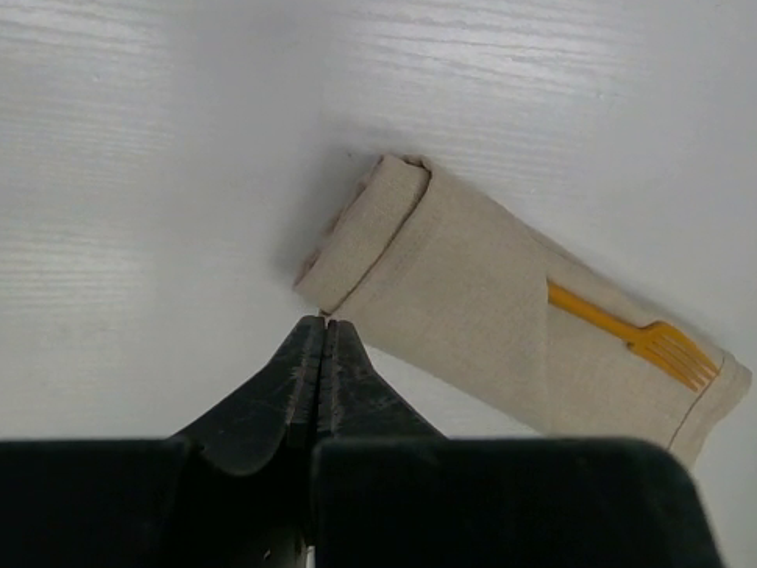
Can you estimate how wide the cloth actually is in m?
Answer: 0.082 meters.
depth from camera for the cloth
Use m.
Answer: 0.261 meters.
